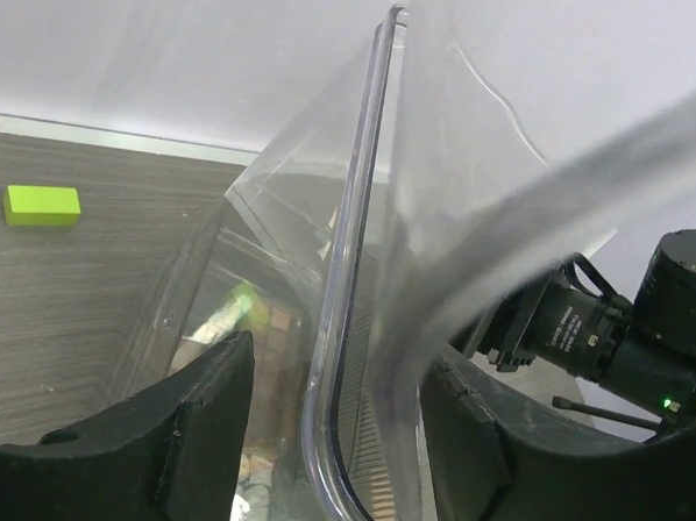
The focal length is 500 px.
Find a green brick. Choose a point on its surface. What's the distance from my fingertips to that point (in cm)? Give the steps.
Where the fingertips would meet: pixel (332, 342), depth ≈ 14.9 cm
Green brick: pixel (37, 204), depth ≈ 39.8 cm
Forward = object depth - fingertip depth = 39.8 - 14.9 = 24.9 cm
Right of the fingertips ≈ -23.9 cm
Down from the fingertips ≈ -8.0 cm
Straight-line distance = √(forward² + right² + down²) = √(24.9² + (-23.9)² + (-8.0)²) = 35.4 cm
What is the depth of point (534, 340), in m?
0.35
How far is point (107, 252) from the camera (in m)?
0.44
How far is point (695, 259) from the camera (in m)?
0.27
